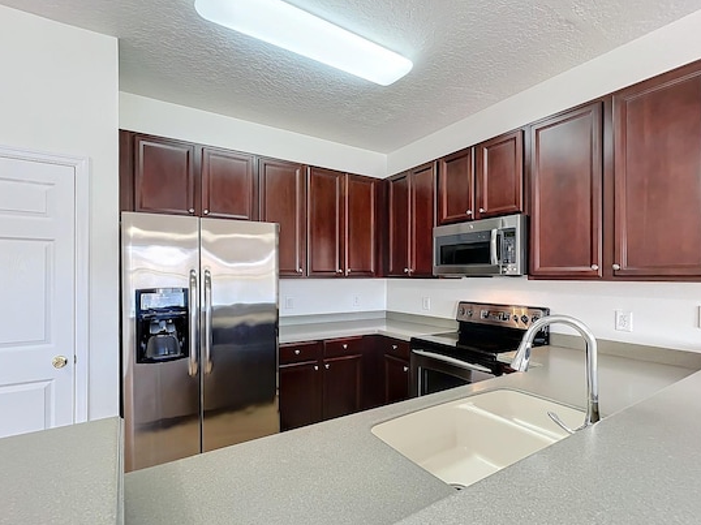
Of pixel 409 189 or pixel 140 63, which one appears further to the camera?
pixel 409 189

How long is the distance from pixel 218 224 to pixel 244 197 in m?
0.66

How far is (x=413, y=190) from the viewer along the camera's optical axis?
10.6 feet

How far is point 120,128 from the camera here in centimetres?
255

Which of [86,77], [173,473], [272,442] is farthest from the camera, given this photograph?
[86,77]

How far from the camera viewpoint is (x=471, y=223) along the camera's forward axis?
2.62m

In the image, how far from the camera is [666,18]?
1.90 m

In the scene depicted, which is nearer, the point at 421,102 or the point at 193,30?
the point at 193,30

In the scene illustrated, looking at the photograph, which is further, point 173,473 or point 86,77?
point 86,77

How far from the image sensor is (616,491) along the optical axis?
22.1 inches

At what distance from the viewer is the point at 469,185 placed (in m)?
2.69

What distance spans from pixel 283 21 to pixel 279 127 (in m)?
1.49

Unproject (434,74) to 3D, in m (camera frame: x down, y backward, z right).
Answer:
(-1.18, -2.40, 0.53)

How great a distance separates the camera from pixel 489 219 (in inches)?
98.1

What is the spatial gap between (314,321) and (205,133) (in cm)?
184

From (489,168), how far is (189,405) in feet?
8.05

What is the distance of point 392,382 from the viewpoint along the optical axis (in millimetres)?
2896

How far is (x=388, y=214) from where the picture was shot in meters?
3.54

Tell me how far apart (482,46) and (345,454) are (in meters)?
2.20

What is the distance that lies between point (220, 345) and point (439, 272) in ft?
5.53

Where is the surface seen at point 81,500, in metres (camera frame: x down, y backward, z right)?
(0.30, -0.44, -0.34)

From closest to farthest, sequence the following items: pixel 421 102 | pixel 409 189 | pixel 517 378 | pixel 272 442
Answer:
pixel 272 442 → pixel 517 378 → pixel 421 102 → pixel 409 189

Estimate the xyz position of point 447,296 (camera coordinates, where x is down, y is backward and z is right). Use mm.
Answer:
(303, -3216, 847)
